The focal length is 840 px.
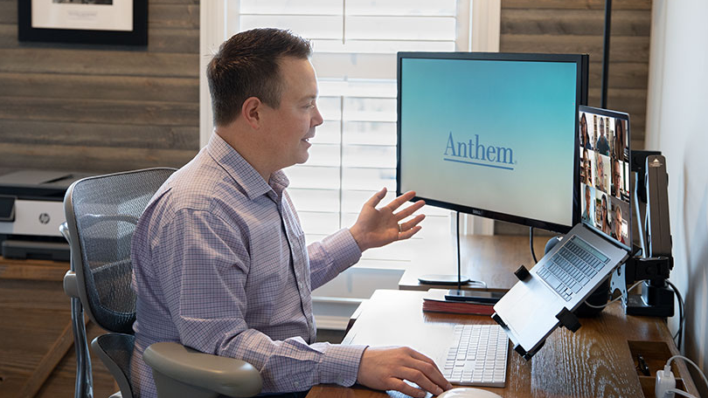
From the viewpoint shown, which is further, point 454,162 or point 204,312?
point 454,162

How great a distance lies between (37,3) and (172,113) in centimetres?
64

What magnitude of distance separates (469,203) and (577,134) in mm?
381

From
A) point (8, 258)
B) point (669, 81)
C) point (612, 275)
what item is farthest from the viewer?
point (8, 258)

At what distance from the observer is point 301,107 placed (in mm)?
1772

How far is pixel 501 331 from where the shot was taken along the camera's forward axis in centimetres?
178

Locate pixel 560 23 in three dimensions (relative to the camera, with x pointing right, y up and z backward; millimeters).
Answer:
(714, 608, -2916)

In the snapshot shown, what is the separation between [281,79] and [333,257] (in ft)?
1.80

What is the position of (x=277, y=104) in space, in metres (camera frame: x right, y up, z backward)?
(-0.16, 0.20, -1.74)

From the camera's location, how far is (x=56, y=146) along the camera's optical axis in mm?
3195

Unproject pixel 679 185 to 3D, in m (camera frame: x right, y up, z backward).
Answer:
(0.81, 0.03, -2.10)

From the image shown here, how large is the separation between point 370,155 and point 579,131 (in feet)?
4.45

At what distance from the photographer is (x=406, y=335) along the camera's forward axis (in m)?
1.77

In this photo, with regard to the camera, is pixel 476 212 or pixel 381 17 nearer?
pixel 476 212

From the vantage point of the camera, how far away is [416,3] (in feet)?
9.81

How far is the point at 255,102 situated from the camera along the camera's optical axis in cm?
173

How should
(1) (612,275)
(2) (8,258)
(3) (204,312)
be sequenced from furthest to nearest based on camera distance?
1. (2) (8,258)
2. (1) (612,275)
3. (3) (204,312)

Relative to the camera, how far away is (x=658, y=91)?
8.56 ft

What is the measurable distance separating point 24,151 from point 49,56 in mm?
378

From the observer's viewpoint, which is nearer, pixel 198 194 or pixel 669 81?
pixel 198 194

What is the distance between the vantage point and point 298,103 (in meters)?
1.76

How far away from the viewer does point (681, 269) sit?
2.06m

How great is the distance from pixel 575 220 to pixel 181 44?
5.90 ft
